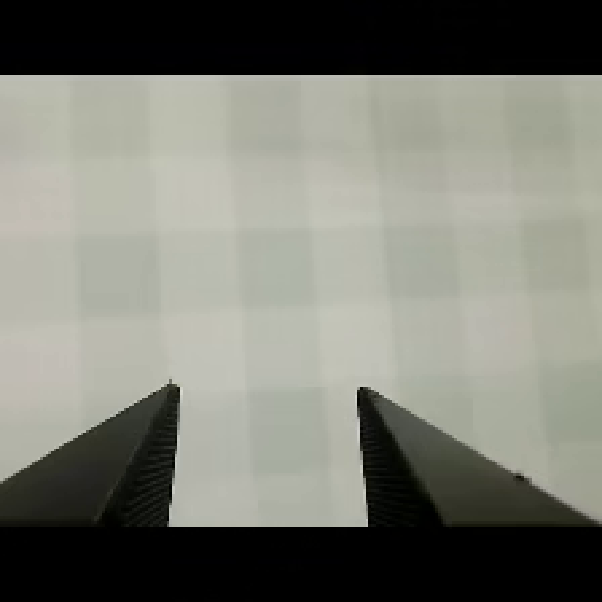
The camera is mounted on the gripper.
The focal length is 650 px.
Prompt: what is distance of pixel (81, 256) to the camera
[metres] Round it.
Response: 0.31 m.

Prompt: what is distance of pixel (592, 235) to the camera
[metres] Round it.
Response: 0.36 m.

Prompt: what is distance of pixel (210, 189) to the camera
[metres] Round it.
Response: 0.32 m.

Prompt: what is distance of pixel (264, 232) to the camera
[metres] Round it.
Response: 0.33 m.

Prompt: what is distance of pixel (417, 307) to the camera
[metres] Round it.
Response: 0.33 m.

